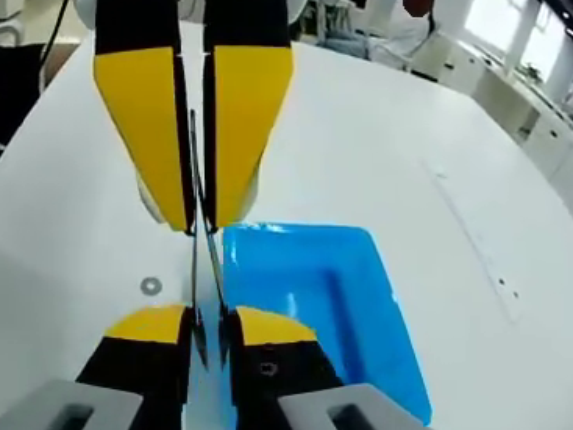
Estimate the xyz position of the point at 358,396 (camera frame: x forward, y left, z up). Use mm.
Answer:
(64, -18, -40)

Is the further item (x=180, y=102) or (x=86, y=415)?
(x=180, y=102)

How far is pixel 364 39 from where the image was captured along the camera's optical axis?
2095 millimetres

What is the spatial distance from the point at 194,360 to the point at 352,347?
0.399 ft

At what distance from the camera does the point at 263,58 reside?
2.98 inches

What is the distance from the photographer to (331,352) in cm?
24.3

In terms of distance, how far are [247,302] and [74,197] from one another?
0.580 ft

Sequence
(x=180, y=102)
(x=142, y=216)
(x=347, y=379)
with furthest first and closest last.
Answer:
1. (x=142, y=216)
2. (x=347, y=379)
3. (x=180, y=102)

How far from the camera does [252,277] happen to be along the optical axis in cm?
26.4

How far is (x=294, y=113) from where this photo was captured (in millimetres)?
480

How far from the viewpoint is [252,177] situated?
8.3 cm

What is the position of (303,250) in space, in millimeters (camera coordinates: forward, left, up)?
(266, -14, -29)

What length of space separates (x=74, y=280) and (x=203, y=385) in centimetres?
12.0

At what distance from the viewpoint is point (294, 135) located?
1.433 ft

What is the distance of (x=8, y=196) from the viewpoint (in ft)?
0.718

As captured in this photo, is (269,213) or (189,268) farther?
(269,213)

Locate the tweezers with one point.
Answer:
(195,285)

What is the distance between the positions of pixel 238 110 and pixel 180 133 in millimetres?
15
